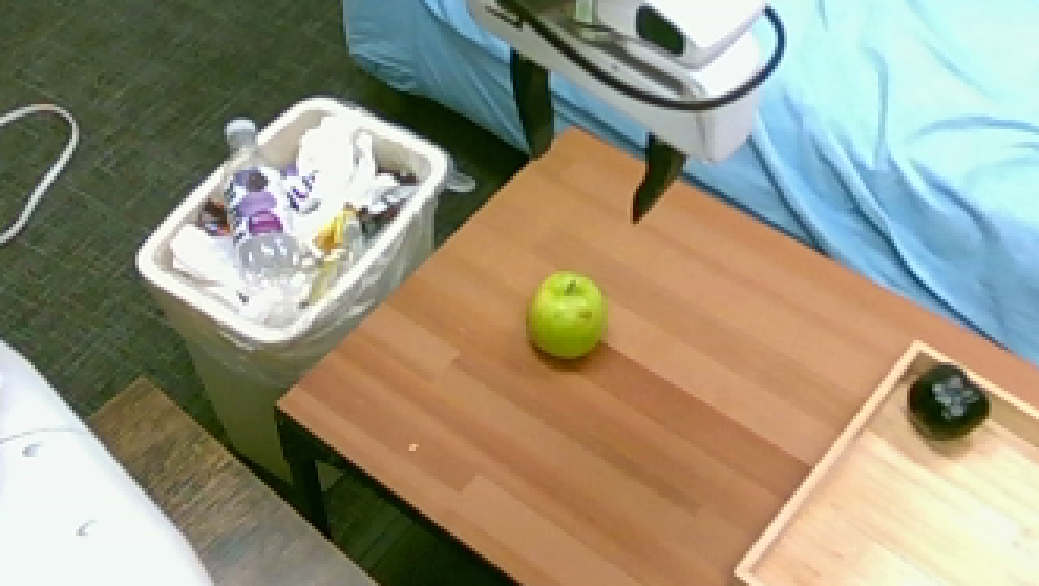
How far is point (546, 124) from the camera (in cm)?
84.9
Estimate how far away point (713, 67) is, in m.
0.678
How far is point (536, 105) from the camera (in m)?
0.837
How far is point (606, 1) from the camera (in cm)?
68.3
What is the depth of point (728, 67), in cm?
68.5
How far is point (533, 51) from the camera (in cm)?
80.6
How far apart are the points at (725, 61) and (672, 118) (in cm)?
6.0
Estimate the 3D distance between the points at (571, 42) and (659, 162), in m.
0.093
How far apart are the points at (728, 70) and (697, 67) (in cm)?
1.9
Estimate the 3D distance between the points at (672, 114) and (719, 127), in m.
0.035
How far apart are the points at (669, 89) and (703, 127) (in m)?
0.030
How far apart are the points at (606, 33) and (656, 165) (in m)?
0.096
